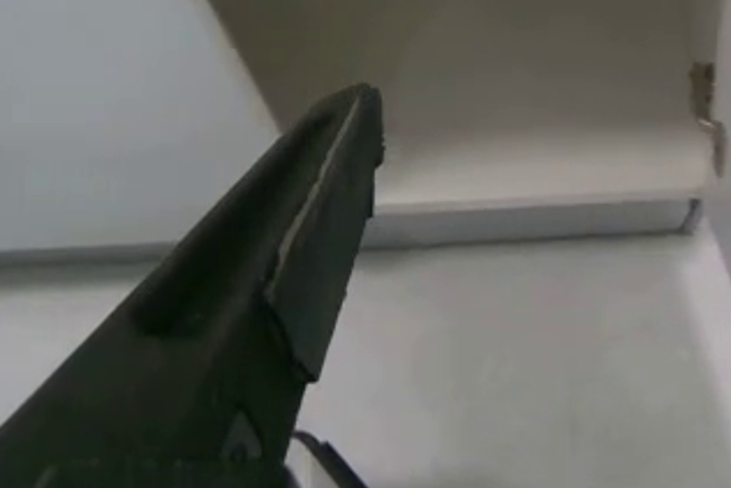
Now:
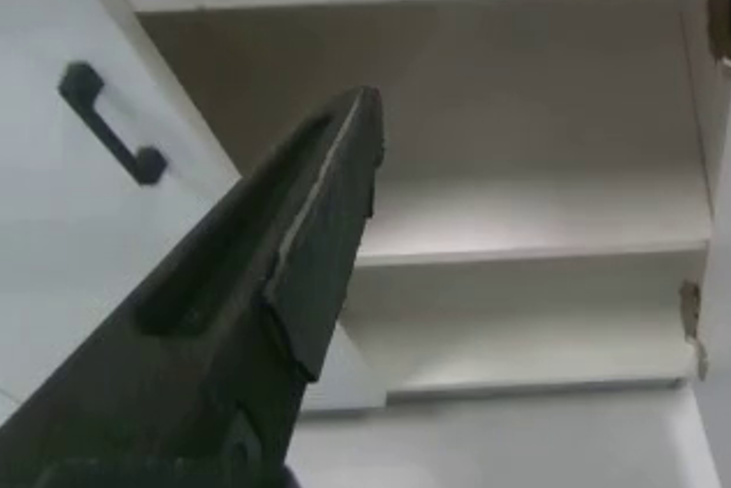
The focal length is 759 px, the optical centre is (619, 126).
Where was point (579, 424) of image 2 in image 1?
[571, 271]
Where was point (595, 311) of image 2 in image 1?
[590, 126]
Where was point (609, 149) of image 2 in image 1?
out of view
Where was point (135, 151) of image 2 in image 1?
out of view
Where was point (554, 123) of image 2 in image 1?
out of view
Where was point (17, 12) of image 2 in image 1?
out of view
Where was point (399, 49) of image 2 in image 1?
out of view
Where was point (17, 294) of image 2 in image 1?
out of view
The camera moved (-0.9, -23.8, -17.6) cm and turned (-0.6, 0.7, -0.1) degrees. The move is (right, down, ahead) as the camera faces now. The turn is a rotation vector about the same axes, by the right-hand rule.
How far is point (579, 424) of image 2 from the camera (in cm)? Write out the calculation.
Same point in image 1: (571, 271)
Lens distortion: small
With the camera's turn undone = (571, 271) rotated by (0.6, -0.7, 0.1) degrees = (562, 263)
Shift in y = 263 - 424 = -161 px
Pixels from centre = 263 - 126 = 137 px
Depth = (focal length * move down - pixels from centre * move ahead) / shift = (759 * (-23.8) - 137 * (-17.6)) / (-161) = (-18064.2 - (-2411.2)) / (-161) = -15653 / (-161) = 97.2 cm
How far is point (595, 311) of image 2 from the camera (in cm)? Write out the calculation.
Same point in image 1: (590, 126)
Lens distortion: small
With the camera's turn undone = (590, 126) rotated by (0.6, -0.7, 0.1) degrees = (581, 118)
Shift in y = 118 - 311 = -193 px
Pixels from centre = 118 - 126 = -8 px
Depth = (focal length * move down - pixels from centre * move ahead) / shift = (759 * (-23.8) - (-8) * (-17.6)) / (-193) = (-18064.2 - 140.8) / (-193) = -18205 / (-193) = 94.3 cm
